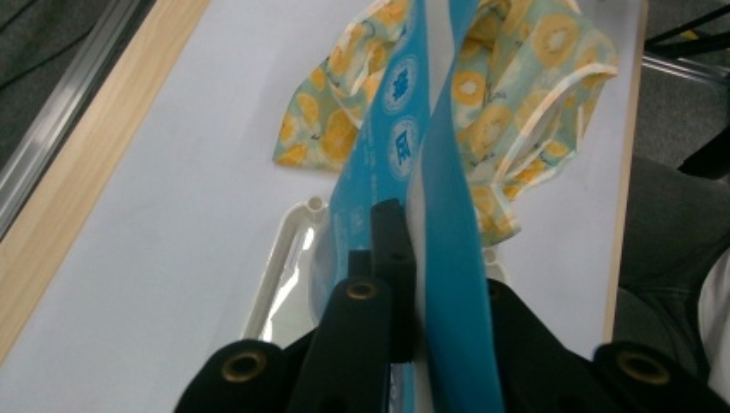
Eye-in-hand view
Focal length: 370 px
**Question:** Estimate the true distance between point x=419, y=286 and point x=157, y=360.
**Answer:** 325 mm.

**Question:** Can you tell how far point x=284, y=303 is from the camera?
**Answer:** 340 mm.

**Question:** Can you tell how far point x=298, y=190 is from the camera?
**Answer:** 372 mm.

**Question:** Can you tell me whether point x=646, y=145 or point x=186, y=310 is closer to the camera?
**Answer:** Point x=186, y=310.

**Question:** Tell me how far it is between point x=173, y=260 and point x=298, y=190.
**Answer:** 133 mm.

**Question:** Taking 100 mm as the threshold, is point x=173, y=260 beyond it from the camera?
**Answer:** Yes.

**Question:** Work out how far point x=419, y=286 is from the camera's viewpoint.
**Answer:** 82 mm.

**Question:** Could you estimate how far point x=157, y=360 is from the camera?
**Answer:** 319 mm.

